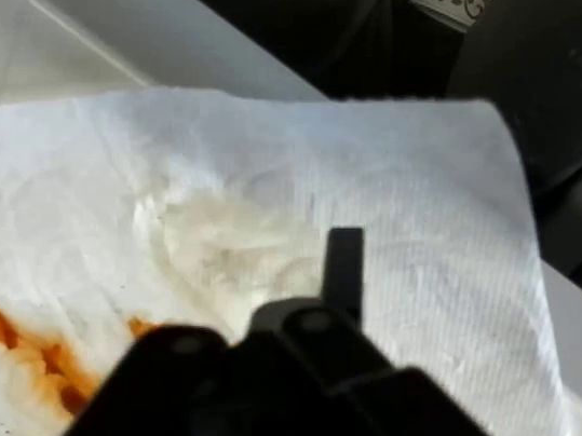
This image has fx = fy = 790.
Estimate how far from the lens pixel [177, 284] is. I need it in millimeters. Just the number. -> 232
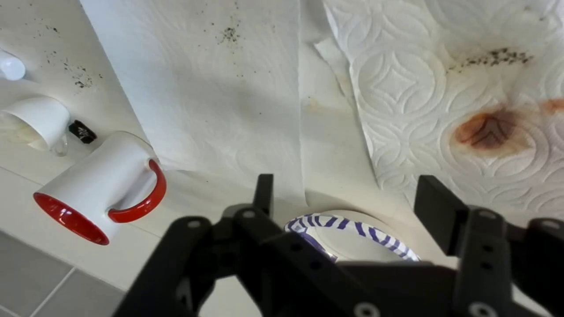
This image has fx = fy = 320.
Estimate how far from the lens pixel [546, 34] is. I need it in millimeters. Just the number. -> 158
